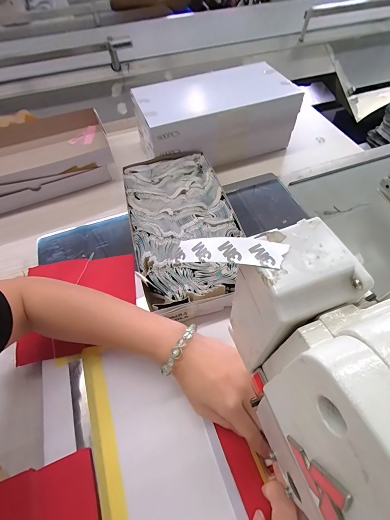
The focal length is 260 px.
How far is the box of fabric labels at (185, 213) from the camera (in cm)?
44.4
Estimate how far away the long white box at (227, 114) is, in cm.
57.1
